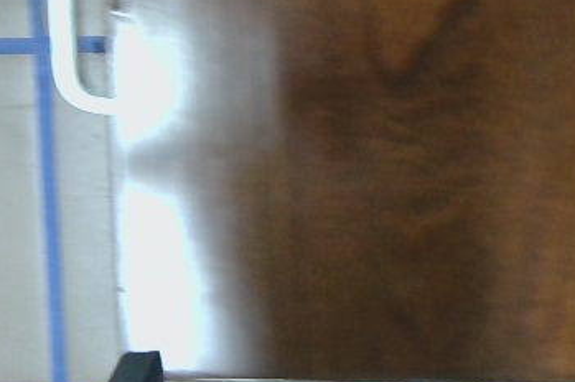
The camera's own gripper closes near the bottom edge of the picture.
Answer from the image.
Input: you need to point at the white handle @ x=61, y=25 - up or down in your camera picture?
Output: up
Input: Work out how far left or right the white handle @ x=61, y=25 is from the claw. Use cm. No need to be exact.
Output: left by 14
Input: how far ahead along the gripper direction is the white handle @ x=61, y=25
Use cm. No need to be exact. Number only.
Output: 21
